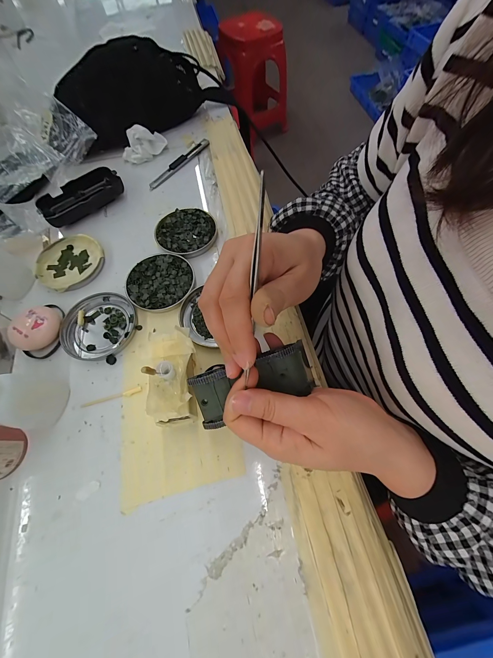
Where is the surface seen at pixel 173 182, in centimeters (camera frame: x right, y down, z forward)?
(-11.3, -22.6, 39.5)

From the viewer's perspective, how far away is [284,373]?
0.673 ft

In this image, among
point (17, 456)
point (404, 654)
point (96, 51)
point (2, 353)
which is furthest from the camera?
point (96, 51)

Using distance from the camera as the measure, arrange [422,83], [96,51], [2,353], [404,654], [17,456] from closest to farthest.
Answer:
1. [404,654]
2. [422,83]
3. [17,456]
4. [2,353]
5. [96,51]

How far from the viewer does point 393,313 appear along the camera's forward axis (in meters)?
0.201

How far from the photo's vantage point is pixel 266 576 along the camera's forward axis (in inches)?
7.69

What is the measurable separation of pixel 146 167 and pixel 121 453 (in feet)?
1.356

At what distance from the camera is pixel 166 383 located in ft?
0.737

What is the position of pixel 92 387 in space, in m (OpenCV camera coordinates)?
(-0.156, 0.059, 0.261)

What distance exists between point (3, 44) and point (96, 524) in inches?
42.12

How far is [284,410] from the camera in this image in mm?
170

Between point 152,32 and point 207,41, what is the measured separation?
10.64 inches

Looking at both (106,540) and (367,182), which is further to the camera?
(367,182)

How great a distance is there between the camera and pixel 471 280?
0.514 feet

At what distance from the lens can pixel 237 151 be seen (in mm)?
410

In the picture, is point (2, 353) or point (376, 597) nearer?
point (376, 597)

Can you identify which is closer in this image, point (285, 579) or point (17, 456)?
point (285, 579)

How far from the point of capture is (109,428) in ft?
0.797

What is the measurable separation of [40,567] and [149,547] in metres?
0.084

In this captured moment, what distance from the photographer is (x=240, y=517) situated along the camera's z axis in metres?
0.211

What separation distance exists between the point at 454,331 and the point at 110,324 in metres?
0.307

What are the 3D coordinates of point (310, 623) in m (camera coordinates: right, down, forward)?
(0.046, 0.210, 0.184)

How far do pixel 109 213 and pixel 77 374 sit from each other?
235 millimetres
